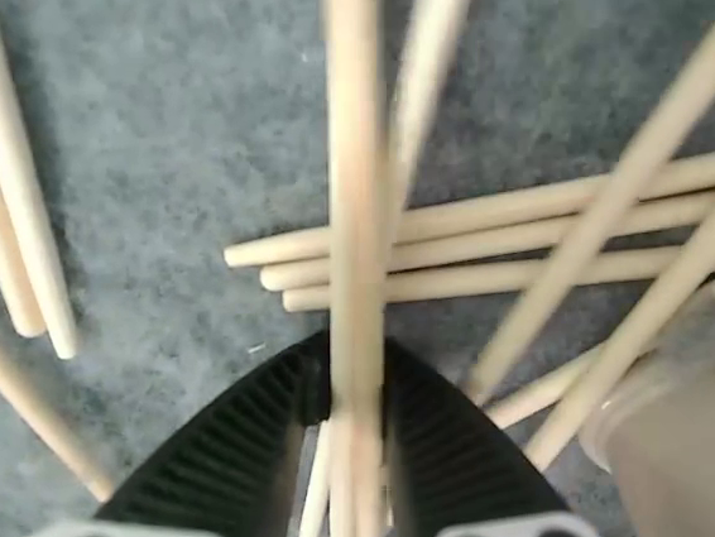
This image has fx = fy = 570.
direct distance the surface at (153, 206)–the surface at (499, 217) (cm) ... 6
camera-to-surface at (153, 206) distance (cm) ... 11
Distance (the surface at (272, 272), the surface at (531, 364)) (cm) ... 6
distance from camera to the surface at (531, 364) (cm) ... 12
